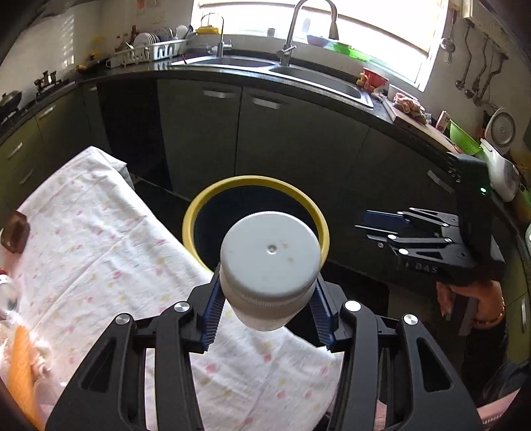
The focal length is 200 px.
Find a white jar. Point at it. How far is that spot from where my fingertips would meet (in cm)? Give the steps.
Where the fingertips would meet: pixel (262, 271), depth ≈ 13.1 cm
White jar: pixel (269, 258), depth ≈ 7.8 cm
Forward = object depth - fingertip depth = 7.8 - 13.1 = -5.3 cm
Right of the fingertips ≈ 0.3 cm
Down from the fingertips ≈ -2.0 cm
Straight-line distance = √(forward² + right² + down²) = √((-5.3)² + 0.3² + (-2.0)²) = 5.7 cm
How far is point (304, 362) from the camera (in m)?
0.162
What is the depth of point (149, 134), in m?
0.839
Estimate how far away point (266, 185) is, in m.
0.389
